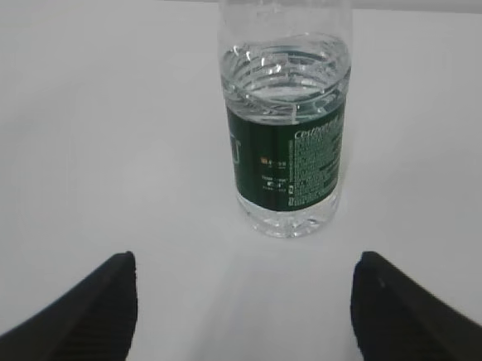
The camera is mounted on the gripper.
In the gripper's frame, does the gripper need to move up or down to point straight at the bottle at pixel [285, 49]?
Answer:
up
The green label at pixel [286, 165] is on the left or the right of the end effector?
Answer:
right
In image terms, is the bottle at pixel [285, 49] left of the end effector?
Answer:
no
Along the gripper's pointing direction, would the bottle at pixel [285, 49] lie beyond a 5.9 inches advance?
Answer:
no
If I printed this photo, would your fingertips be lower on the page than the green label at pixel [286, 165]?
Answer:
yes
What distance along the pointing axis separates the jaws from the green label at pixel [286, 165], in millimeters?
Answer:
75 millimeters
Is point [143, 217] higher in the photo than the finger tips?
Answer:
yes
